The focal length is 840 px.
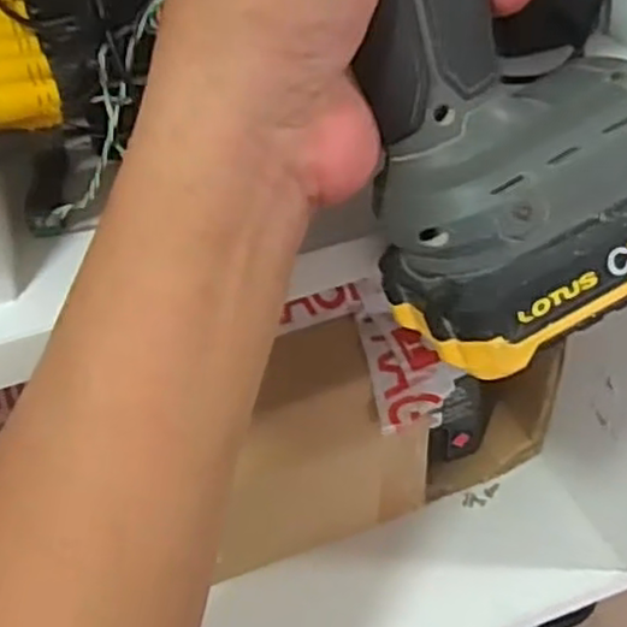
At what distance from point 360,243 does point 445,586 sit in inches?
12.11

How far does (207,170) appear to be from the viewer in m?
0.222

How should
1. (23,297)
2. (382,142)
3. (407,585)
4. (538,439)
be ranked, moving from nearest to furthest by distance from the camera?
1. (382,142)
2. (23,297)
3. (407,585)
4. (538,439)

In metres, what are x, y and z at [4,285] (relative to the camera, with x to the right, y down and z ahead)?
(-0.108, -0.010, 0.291)

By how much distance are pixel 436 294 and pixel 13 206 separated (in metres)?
0.165

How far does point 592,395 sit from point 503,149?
0.308 metres

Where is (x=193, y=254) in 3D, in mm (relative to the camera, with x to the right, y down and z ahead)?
(-33, -16, 229)

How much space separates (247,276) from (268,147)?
0.123 ft

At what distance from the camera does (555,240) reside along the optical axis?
24.7 cm

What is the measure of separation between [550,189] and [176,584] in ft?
0.534

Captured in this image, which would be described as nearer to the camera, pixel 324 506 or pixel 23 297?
pixel 23 297

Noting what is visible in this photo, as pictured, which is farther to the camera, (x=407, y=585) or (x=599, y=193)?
(x=407, y=585)

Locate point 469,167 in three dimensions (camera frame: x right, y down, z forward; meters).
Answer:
(0.046, -0.042, 0.251)

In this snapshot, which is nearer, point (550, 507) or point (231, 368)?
point (231, 368)

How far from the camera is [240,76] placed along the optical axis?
0.704ft

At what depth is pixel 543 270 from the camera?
24.6 centimetres

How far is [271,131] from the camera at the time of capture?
22.8 cm

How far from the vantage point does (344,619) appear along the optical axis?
0.512 meters

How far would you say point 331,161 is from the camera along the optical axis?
0.799 feet

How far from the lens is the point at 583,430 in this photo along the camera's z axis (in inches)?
21.33

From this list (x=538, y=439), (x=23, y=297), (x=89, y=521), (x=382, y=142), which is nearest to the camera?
(x=89, y=521)

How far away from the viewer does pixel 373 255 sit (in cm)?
31.4

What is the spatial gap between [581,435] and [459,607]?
0.135 meters
